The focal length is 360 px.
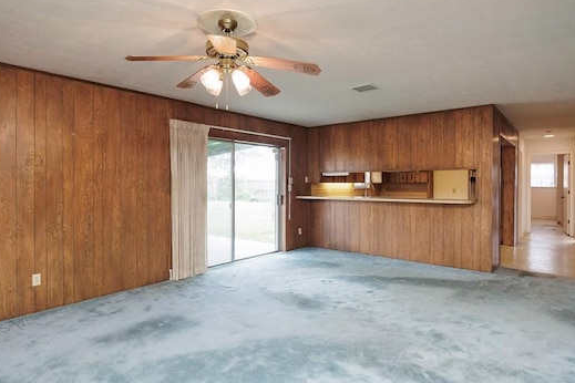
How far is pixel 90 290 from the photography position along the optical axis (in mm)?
4052

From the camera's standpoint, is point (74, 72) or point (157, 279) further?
point (157, 279)

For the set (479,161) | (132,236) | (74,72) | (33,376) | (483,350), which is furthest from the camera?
(479,161)

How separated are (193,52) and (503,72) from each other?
312cm

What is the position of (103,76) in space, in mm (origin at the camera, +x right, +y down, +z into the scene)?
(-1995, -1242, 3809)

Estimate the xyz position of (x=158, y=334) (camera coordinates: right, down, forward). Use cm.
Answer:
(-112, 124, 311)

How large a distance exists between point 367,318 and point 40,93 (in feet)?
13.2

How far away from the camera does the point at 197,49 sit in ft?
10.0

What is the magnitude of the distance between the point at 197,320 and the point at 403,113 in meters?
4.47

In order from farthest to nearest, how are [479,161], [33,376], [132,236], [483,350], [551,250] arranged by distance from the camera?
[551,250]
[479,161]
[132,236]
[483,350]
[33,376]

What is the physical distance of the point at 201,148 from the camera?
202 inches

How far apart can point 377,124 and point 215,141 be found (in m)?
2.89

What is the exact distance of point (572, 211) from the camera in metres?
8.90

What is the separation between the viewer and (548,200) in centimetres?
1345

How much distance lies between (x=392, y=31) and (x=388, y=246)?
173 inches

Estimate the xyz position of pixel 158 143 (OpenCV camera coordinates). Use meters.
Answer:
(-1.71, -0.64, 4.72)

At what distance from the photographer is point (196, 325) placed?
130 inches

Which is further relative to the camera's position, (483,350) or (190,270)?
(190,270)

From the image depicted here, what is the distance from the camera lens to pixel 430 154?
5.89 metres

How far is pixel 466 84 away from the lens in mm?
4231

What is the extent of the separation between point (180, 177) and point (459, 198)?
4289 mm

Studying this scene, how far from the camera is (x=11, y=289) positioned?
3.46 meters

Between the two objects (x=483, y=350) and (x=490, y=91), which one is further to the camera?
(x=490, y=91)
